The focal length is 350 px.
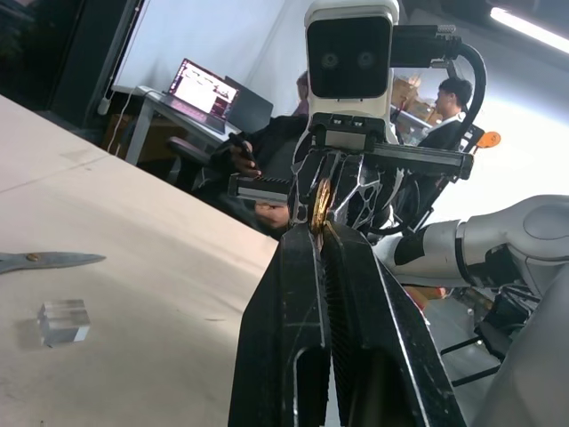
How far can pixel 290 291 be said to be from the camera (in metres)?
0.07

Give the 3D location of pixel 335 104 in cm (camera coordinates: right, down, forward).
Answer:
(2.6, -5.7, 18.2)

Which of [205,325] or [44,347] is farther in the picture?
[205,325]

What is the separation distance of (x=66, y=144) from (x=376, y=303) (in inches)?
24.90

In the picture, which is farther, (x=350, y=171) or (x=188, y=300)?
(x=188, y=300)

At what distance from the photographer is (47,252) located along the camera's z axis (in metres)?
0.34

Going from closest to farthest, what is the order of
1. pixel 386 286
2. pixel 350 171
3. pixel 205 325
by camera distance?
pixel 386 286 < pixel 350 171 < pixel 205 325

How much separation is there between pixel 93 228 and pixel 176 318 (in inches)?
6.11

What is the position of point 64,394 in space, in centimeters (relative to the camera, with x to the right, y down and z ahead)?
(-15.1, 12.3, 23.8)

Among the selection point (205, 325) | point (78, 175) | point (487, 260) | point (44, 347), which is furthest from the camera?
point (78, 175)

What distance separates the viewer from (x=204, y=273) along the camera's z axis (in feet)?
1.48

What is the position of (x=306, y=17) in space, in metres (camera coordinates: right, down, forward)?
(0.010, -0.094, 0.167)

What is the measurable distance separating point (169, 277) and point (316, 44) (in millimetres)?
324

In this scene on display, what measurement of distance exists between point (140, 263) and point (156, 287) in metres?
0.04

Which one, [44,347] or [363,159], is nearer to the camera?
[363,159]

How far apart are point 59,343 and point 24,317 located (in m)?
0.04

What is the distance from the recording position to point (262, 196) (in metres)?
0.20

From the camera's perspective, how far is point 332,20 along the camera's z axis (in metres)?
0.16

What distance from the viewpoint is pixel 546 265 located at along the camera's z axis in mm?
278

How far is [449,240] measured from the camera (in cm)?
33.2

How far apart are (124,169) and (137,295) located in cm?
30.9

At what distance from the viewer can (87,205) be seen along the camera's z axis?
445 millimetres

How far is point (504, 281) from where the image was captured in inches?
12.00
